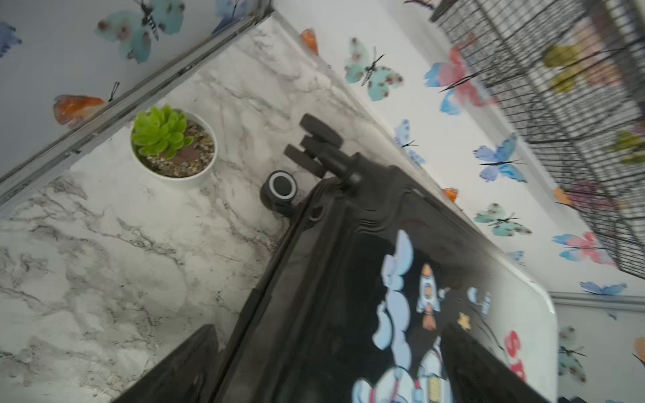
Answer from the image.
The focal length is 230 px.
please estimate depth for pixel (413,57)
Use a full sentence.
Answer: The z-distance from the camera to pixel (413,57) is 46.7 centimeters.
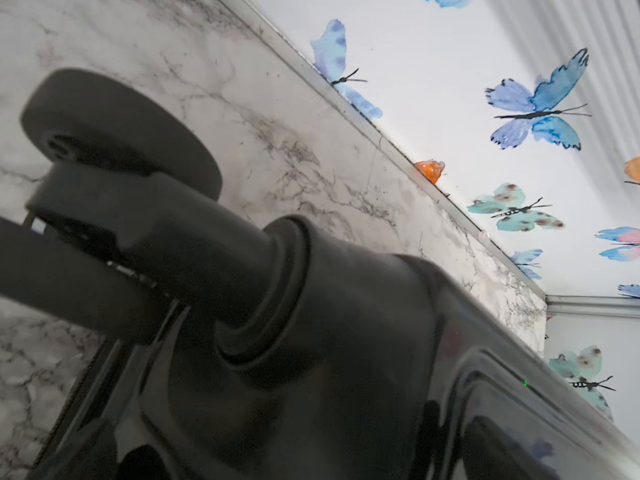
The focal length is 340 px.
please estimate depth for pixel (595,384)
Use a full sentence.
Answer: The z-distance from the camera to pixel (595,384) is 73.9 centimeters.
